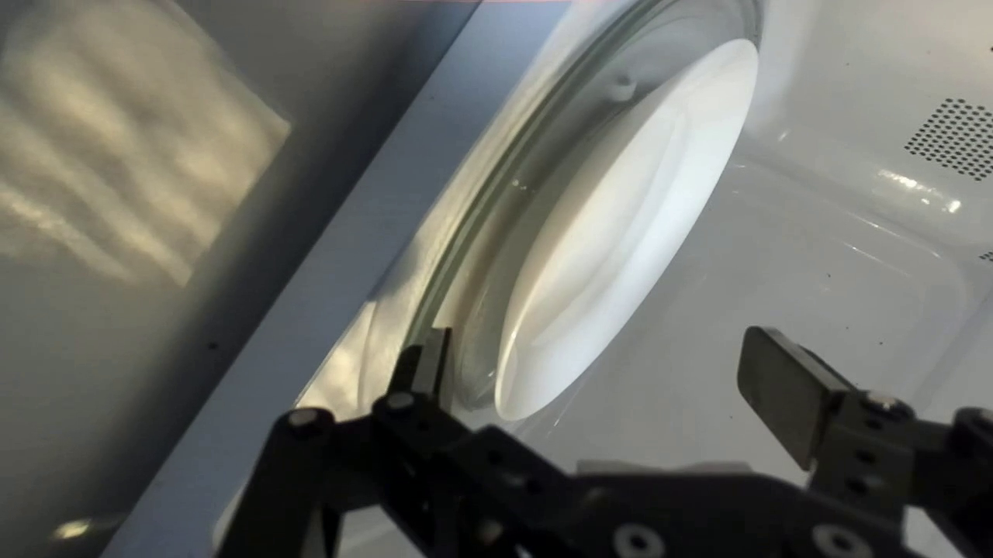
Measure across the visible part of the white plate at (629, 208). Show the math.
Actual size: about 16.1 cm
Opposite edges: (496, 407), (741, 40)
Apparent size = sqrt((741 - 496)^2 + (407 - 40)^2) = 441 px
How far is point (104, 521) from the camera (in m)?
0.176
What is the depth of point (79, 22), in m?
0.101
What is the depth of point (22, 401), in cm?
13.3
